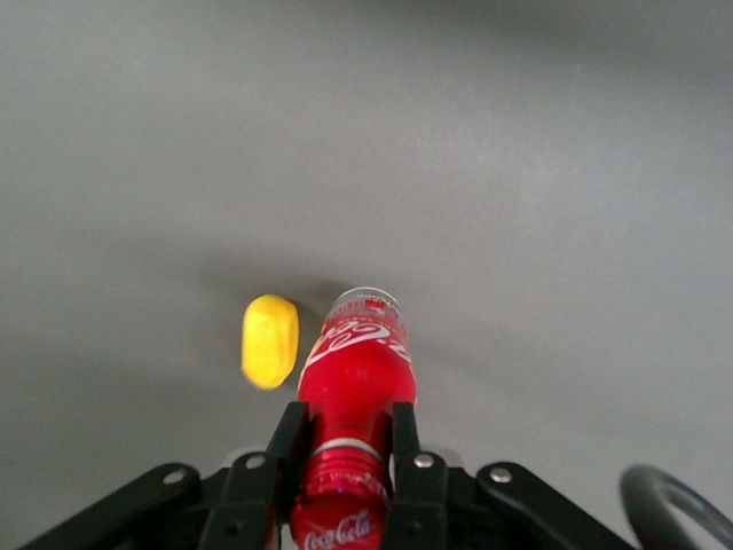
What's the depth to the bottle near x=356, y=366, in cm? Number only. 15.9
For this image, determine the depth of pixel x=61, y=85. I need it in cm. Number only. 37.2
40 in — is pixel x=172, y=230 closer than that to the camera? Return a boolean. True
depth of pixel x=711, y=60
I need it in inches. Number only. 13.4
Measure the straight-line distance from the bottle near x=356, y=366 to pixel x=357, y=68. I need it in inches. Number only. 11.1
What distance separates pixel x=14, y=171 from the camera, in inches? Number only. 15.3
